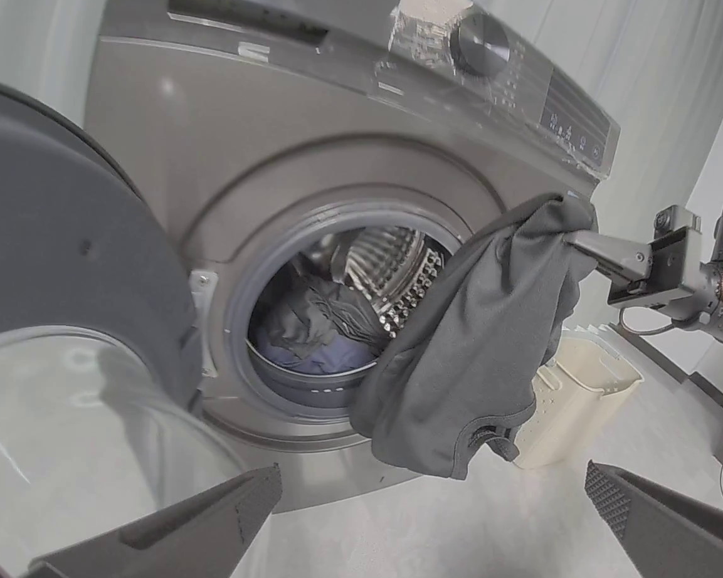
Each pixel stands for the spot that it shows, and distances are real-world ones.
distance from the spot at pixel <508, 444> to the spot at pixel <143, 158> ... 372 mm
the spot at pixel <411, 64> z distance from camera ... 239 mm
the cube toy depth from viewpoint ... cube toy not found
pixel of the cream laundry basket ... <577, 388>
